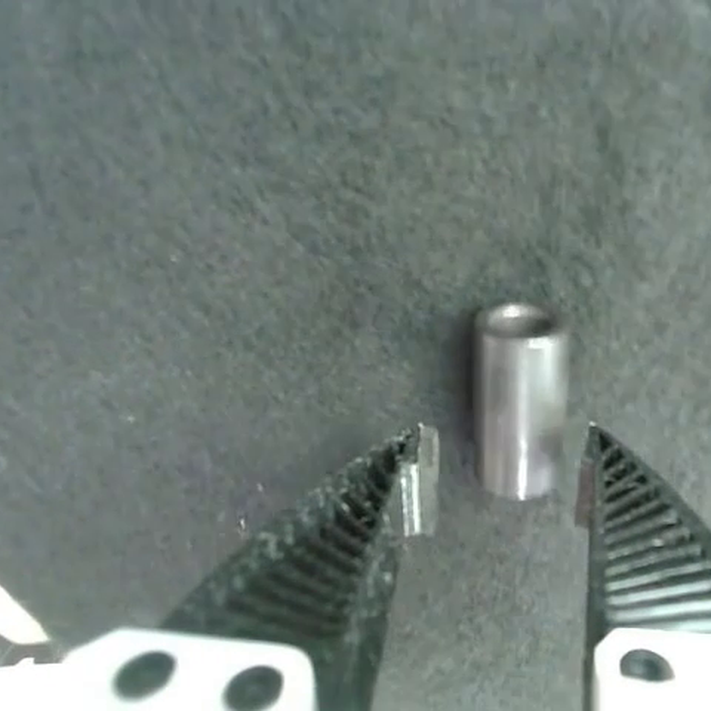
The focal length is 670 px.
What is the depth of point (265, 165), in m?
0.133
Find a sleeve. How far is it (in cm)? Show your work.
Location: (523, 391)
Opposite edges: (521, 304), (521, 499)
Apparent size = 499 - 304 = 195 px
Actual size ≈ 4.2 cm
Depth = focal length * actual size / apparent size = 670 * 4.2 / 195 = 14.4 cm
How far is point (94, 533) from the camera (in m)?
0.172
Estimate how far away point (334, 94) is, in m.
0.127
